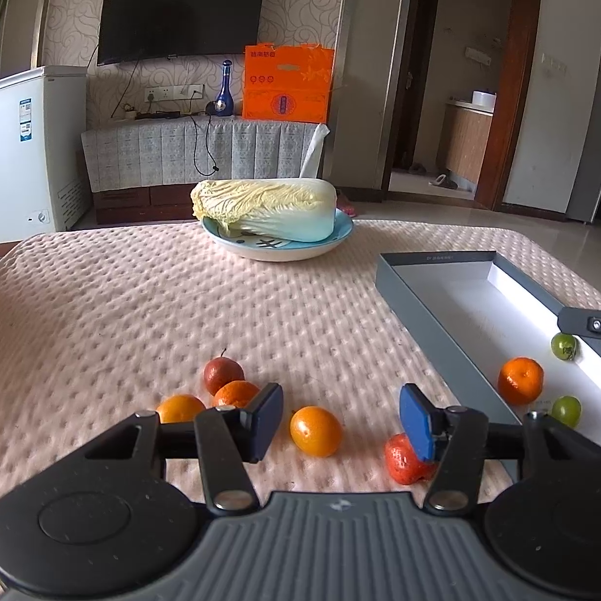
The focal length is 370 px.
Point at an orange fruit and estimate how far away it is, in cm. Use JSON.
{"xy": [315, 430], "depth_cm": 21.3}
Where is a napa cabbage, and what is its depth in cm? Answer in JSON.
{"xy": [265, 207], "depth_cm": 43.7}
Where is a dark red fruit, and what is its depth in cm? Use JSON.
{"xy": [219, 375], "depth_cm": 23.9}
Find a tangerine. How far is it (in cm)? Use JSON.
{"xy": [520, 380], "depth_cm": 25.8}
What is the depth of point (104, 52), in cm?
129.5
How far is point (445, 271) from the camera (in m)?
0.43
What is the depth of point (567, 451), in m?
0.07
